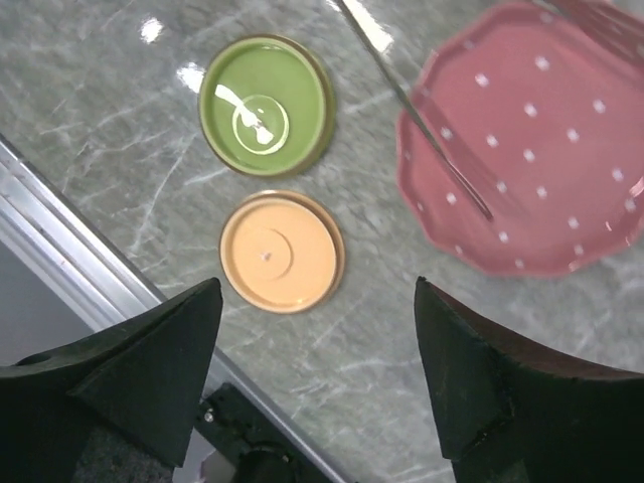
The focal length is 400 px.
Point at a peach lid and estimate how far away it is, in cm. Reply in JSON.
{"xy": [280, 246], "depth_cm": 34.6}
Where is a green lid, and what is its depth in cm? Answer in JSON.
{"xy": [267, 101], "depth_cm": 31.6}
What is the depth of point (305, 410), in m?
0.402
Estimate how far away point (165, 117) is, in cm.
34.7
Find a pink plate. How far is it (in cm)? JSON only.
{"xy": [535, 113], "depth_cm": 28.5}
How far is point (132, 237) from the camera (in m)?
0.386
